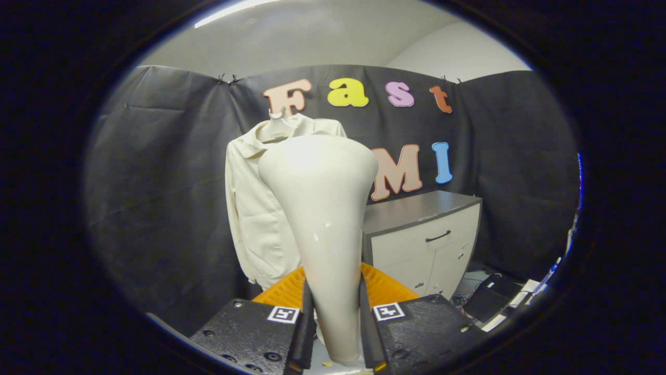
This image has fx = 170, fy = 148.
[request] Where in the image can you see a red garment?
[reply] The camera can't see the red garment from here.
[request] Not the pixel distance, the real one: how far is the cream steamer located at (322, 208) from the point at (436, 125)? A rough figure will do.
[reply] The direct distance between the cream steamer located at (322, 208) and the point at (436, 125) works out to 1.15 m.
